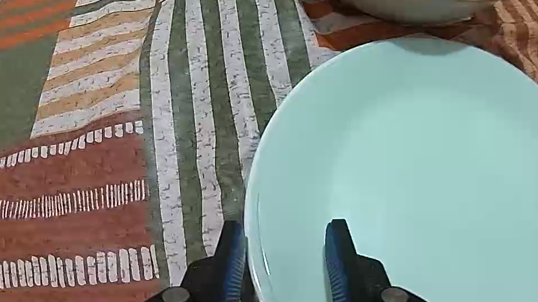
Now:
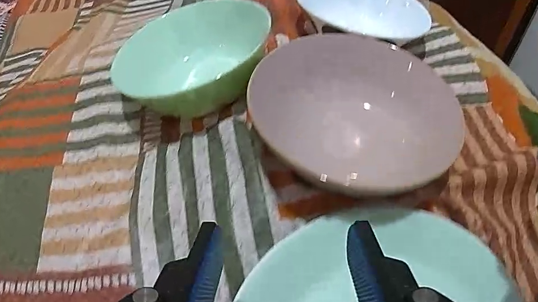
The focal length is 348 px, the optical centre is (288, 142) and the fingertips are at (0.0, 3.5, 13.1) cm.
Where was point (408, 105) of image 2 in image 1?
out of view
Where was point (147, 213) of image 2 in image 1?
[161, 54]
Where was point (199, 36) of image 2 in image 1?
out of view
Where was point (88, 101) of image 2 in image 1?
out of view
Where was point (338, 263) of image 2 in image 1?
[389, 90]
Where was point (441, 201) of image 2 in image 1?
[495, 44]
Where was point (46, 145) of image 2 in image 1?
[51, 16]
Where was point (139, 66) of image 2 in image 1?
out of view
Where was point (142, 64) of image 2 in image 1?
out of view
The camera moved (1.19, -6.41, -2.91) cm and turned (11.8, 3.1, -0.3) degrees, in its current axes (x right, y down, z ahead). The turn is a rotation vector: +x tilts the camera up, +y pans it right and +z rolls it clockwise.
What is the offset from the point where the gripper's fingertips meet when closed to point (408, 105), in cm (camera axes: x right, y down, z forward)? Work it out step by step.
In image 1: out of view, so can't triangulate
Depth by eye ≈ 27.1 cm
Right of the camera ≈ 9.8 cm
Down from the camera ≈ -3.1 cm
From the fingertips = (right, down, depth) − fingertips = (9.8, -3.1, 27.1) − (0.0, 3.5, 13.1) = (9.8, -6.6, 14.0) cm
Is that point where the fingertips would close? no
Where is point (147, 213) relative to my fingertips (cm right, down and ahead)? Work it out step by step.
In image 1: (161, 54)
Lens distortion: too large to triangulate
Depth by eye ≈ 22.9 cm
Right of the camera ≈ -10.0 cm
Down from the camera ≈ 5.0 cm
From the fingertips = (right, down, depth) − fingertips = (-10.0, 5.0, 22.9) − (0.0, 3.5, 13.1) = (-10.0, 1.5, 9.8) cm
Is that point where the fingertips would close? no
